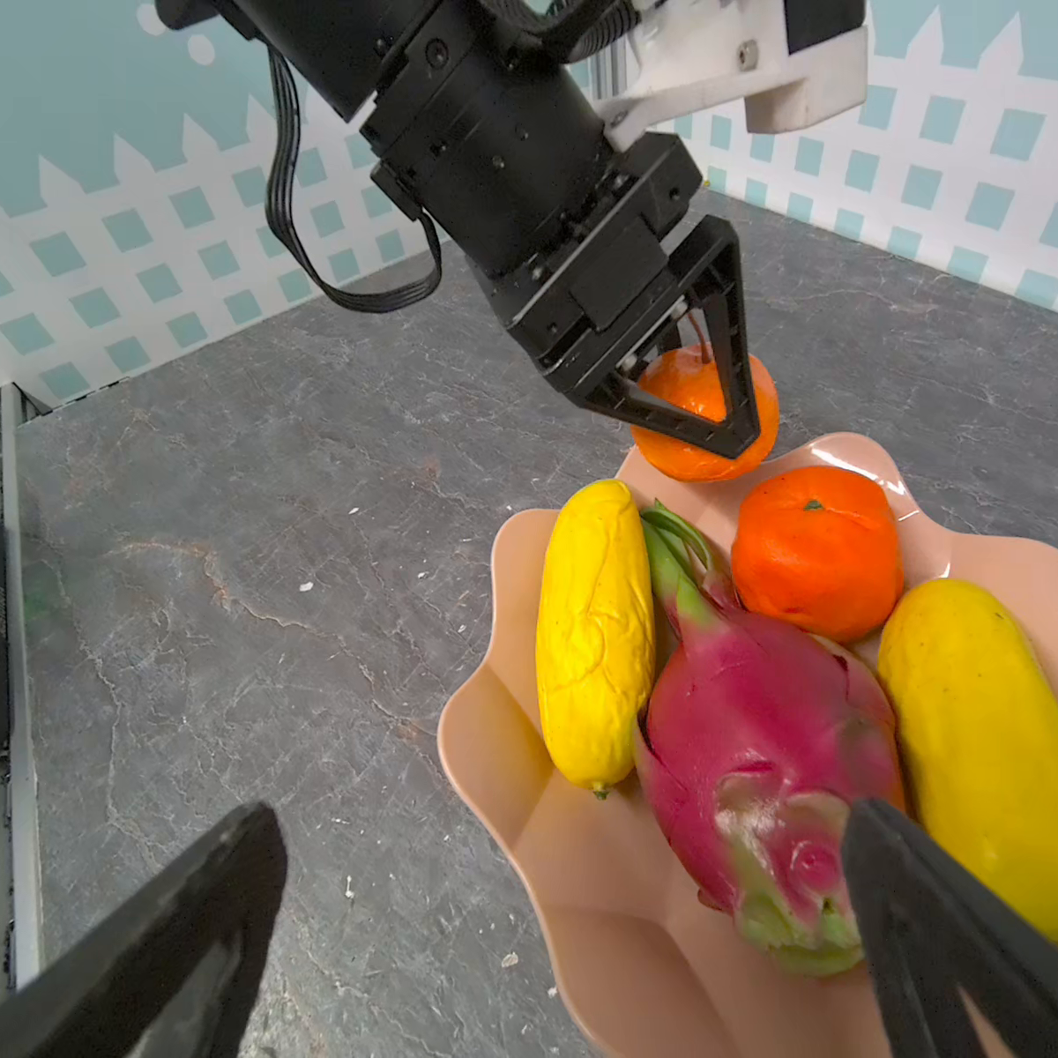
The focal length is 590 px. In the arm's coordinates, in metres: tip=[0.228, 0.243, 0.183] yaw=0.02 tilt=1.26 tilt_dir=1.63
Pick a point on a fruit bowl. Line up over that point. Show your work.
Fruit bowl: at (668, 986)
Going straight down, the gripper lands at: (598, 980)
Offset right in the image ≈ 0.020 m
Offset up in the image ≈ 0.001 m
Image right, in the arm's axes = (cos(yaw), sin(yaw)) = (cos(0.02), sin(0.02)) = (1.000, 0.020)
Image up, in the arm's axes = (-sin(yaw), cos(yaw)) = (-0.020, 1.000)
Move = offset right × image right + offset up × image up = 0.020 × (1.000, 0.020) + 0.001 × (-0.020, 1.000) = (0.020, 0.001) m
Target = tip + move = (0.228, 0.243) + (0.020, 0.001) = (0.248, 0.244) m
Length of the move = √(0.020² + 0.001²) = 0.02002 m
Already lined up (within 0.02 m)? 0.02002 ≥ 0.02, so no
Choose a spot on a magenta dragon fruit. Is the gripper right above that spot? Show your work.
Magenta dragon fruit: at (768, 721)
Going straight down, the gripper lands at: (598, 980)
Offset right in the image ≈ 0.056 m
Offset up in the image ≈ 0.054 m
Image right, in the arm's axes = (cos(yaw), sin(yaw)) = (cos(0.02), sin(0.02)) = (1.000, 0.020)
Image up, in the arm's axes = (-sin(yaw), cos(yaw)) = (-0.020, 1.000)
Move = offset right × image right + offset up × image up = 0.056 × (1.000, 0.020) + 0.054 × (-0.020, 1.000) = (0.055, 0.055) m
Target = tip + move = (0.228, 0.243) + (0.055, 0.055) = (0.283, 0.298) m
Length of the move = √(0.055² + 0.055²) = 0.078 m
Lined up (within 0.02 m)? 0.078 ≥ 0.02, so no
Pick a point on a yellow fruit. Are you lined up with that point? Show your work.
Yellow fruit: at (997, 769)
Going straight down, the gripper lands at: (598, 980)
Offset right in the image ≈ 0.123 m
Offset up in the image ≈ 0.042 m
Image right, in the arm's axes = (cos(yaw), sin(yaw)) = (cos(0.02), sin(0.02)) = (1.000, 0.020)
Image up, in the arm's axes = (-sin(yaw), cos(yaw)) = (-0.020, 1.000)
Move = offset right × image right + offset up × image up = 0.123 × (1.000, 0.020) + 0.042 × (-0.020, 1.000) = (0.122, 0.044) m
Target = tip + move = (0.228, 0.243) + (0.122, 0.044) = (0.350, 0.287) m
Length of the move = √(0.122² + 0.044²) = 0.130 m
Lined up (within 0.02 m)? 0.130 ≥ 0.02, so no
